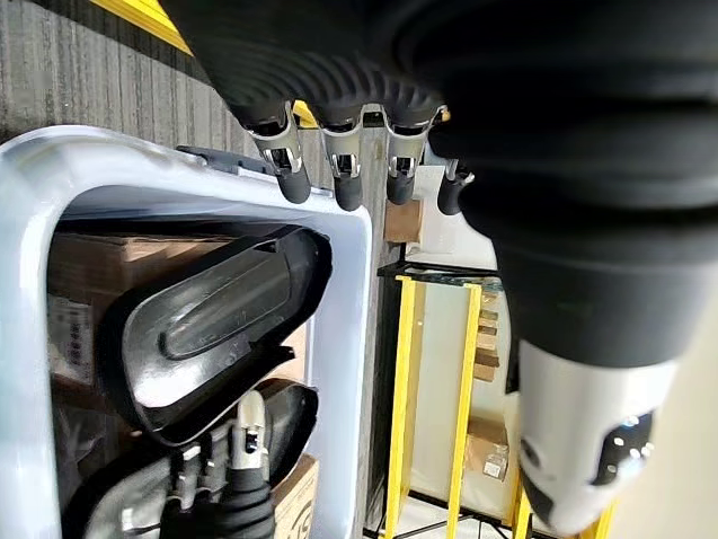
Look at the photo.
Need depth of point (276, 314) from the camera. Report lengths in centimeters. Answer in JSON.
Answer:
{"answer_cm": 38.8}
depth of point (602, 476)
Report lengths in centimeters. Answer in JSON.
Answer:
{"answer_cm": 6.2}
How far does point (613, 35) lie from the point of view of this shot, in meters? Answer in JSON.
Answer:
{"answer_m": 0.040}
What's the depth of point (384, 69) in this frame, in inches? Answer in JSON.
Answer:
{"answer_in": 2.7}
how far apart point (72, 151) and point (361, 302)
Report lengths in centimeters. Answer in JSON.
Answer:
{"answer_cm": 36.4}
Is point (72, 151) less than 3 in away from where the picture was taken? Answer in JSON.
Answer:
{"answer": false}
